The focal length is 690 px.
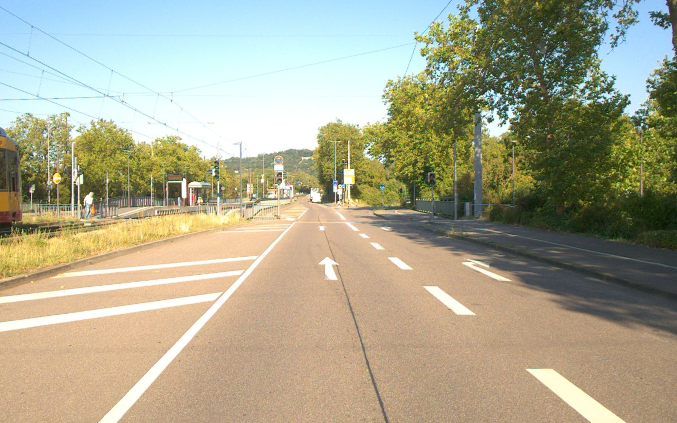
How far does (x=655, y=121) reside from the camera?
3452 cm

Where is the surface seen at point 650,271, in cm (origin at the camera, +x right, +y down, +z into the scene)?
(594, 109, 1314)

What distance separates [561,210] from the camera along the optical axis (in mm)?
28548

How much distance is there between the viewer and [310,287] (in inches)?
462

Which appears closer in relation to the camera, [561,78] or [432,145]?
[561,78]

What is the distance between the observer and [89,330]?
7.89 meters

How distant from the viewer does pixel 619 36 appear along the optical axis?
73.2 ft

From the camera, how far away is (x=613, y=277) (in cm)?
1326

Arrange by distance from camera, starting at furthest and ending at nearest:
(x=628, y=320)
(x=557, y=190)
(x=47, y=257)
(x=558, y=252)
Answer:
1. (x=557, y=190)
2. (x=558, y=252)
3. (x=47, y=257)
4. (x=628, y=320)

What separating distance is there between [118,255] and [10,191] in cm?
995

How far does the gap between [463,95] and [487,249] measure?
8.93 m

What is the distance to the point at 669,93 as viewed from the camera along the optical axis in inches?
794

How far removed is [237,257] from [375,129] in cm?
5803

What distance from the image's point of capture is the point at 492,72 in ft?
86.5

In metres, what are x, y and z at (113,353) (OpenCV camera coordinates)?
(-2.17, 1.30, 6.69)

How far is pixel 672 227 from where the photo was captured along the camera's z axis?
18901 millimetres

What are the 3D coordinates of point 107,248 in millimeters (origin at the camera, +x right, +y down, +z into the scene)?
(-5631, 843, 16847)

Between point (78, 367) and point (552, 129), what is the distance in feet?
80.0

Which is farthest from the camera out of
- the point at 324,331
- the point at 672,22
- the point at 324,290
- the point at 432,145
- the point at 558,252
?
the point at 432,145

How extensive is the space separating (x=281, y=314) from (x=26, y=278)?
516 cm

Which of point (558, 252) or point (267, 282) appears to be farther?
point (558, 252)

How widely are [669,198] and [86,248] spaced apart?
16.2m
